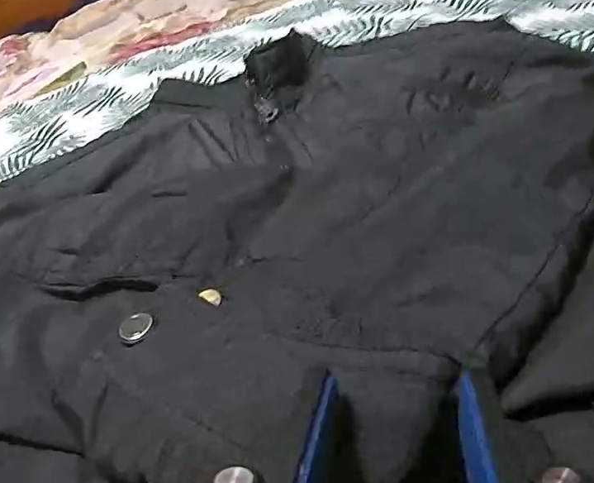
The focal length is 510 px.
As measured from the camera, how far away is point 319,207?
0.848 ft

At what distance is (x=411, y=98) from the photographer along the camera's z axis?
311mm

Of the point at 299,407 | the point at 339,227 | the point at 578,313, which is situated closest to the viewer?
the point at 299,407

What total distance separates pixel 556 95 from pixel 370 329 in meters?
0.167

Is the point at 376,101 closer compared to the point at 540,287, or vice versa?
the point at 540,287

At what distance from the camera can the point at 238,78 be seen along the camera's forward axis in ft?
1.519

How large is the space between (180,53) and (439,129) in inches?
21.28

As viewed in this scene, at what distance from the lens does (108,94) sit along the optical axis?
0.609 m

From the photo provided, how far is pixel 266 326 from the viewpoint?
0.179m

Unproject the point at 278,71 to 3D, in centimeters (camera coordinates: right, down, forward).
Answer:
(-1.9, -14.4, 41.7)

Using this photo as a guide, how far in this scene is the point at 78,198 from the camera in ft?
1.137

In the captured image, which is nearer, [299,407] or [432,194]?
[299,407]

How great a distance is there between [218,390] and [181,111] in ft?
1.128

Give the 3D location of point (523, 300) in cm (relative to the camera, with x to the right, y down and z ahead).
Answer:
(7.6, 2.0, 15.9)

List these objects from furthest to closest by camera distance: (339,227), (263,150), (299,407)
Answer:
(263,150), (339,227), (299,407)

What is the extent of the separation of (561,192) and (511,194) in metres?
0.023

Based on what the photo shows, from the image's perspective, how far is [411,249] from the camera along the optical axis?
0.624 feet

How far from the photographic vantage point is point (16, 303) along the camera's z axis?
0.266 meters

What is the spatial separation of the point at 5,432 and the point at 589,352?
9.62 inches

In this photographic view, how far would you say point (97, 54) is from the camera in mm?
937

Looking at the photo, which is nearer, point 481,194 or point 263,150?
point 481,194

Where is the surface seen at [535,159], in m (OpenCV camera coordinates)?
(0.105, -0.038, 0.206)

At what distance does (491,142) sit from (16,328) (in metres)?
0.261
